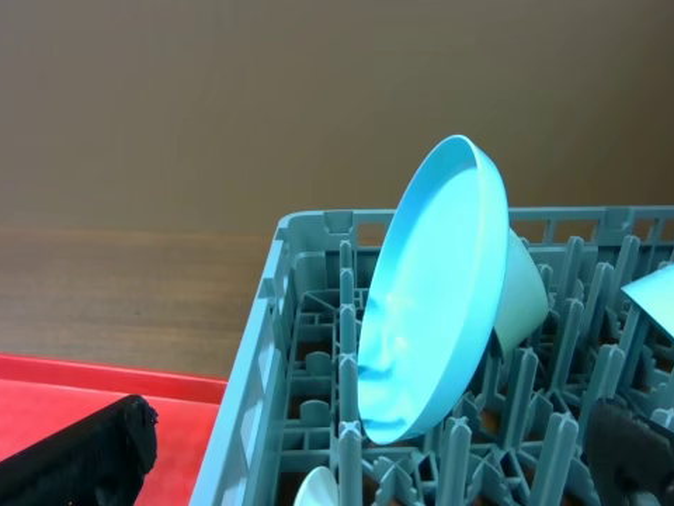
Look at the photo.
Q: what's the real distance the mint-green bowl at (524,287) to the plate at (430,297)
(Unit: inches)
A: About 2.5 inches.
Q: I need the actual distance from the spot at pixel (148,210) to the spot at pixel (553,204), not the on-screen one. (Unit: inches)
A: About 22.4 inches.
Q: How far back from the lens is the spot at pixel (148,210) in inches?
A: About 26.5 inches.
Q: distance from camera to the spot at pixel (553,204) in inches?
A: About 23.3 inches.
